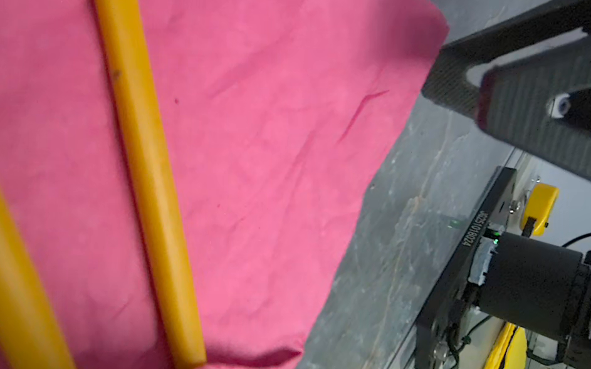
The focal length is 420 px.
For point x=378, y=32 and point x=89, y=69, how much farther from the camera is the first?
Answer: Point x=378, y=32 is farther by 69 mm.
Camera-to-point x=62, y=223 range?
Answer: That's 63 mm.
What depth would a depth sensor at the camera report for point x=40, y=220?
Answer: About 60 mm from the camera.
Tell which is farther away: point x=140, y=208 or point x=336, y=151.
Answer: Point x=336, y=151 is further.
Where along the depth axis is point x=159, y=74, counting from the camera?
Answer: Somewhere near 72 mm.
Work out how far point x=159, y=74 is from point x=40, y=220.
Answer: About 31 mm.
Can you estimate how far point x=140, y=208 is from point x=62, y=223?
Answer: I get 15 mm.
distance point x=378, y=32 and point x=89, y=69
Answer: About 91 mm, straight-line.
